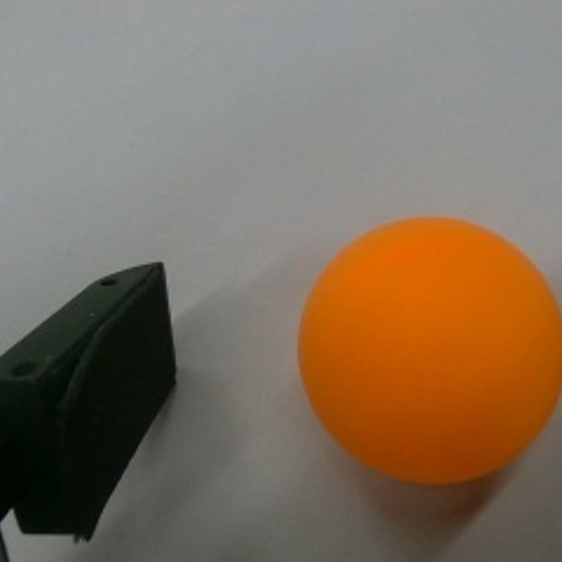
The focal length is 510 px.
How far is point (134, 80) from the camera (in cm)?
13.5
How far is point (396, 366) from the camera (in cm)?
6.8
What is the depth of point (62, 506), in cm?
6.0
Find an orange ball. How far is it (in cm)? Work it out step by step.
Location: (434, 350)
Edges: (324, 269), (539, 431)
Span in the image = √((539 - 324)² + (431 - 269)²) = 269 px
Physical span ≈ 3.8 cm
Depth = focal length · physical span / span in the image = 510 · 3.8 / 269 = 7.2 cm
